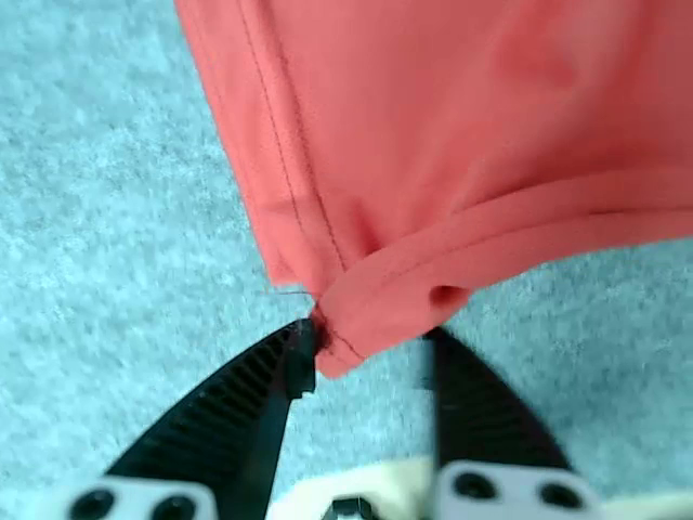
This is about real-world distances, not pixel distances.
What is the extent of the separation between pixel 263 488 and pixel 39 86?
4.91 inches

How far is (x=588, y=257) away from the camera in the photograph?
165 millimetres

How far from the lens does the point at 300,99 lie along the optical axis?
0.130 metres

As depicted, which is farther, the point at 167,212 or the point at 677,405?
the point at 677,405

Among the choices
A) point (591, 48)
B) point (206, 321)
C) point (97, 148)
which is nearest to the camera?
point (591, 48)

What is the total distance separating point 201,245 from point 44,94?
62 millimetres

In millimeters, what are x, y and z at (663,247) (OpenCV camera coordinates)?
(108, -3, 163)

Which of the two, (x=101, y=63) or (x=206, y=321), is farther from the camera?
(x=206, y=321)

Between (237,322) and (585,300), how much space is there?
123 millimetres

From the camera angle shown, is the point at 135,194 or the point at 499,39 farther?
the point at 135,194

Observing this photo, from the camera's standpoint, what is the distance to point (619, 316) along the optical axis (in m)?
0.177

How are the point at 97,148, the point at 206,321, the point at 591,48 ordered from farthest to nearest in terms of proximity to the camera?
1. the point at 206,321
2. the point at 97,148
3. the point at 591,48

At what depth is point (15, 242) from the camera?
16.3 centimetres

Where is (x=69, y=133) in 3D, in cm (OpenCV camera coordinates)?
(-7.8, -3.6, 14.6)

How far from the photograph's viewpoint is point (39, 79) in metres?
0.139

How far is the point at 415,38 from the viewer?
12.5 cm

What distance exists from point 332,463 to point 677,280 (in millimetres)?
149

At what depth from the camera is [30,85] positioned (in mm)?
140

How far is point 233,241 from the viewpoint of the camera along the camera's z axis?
16.3 centimetres

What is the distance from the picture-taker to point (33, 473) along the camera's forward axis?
217mm

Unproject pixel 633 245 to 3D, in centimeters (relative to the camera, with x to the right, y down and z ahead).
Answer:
(9.8, -0.4, 16.3)

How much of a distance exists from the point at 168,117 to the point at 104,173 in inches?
1.10
